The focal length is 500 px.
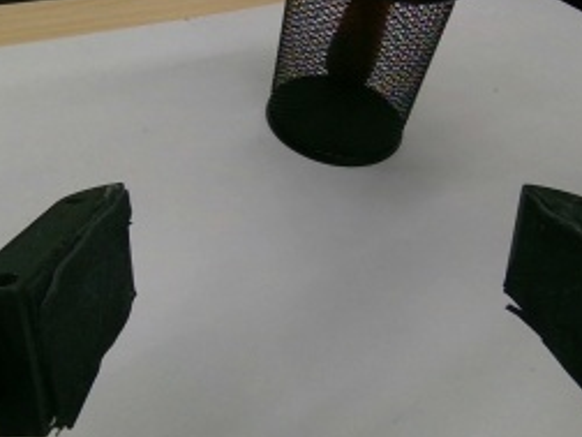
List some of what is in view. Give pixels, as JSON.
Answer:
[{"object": "mesh cup", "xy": [366, 63]}]

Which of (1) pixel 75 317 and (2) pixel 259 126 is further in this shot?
(2) pixel 259 126

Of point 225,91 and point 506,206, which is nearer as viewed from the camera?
point 506,206

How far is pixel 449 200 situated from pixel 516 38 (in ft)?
0.80

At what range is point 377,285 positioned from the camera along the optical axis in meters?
0.23

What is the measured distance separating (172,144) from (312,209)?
0.08 meters

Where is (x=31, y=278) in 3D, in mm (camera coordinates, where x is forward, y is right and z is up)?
(68, -35, -8)

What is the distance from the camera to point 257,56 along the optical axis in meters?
0.34

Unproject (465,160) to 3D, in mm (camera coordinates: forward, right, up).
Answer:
(301, 105, 35)

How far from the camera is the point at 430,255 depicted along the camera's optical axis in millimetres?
244

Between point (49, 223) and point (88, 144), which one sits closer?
point (49, 223)

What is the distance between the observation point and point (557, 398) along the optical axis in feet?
0.66

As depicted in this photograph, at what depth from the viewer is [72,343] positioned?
76mm

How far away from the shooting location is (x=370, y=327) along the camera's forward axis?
210 millimetres

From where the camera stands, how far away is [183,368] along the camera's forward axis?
0.606 feet

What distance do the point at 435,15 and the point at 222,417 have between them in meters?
0.19

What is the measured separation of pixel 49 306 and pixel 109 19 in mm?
366

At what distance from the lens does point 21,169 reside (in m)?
0.24
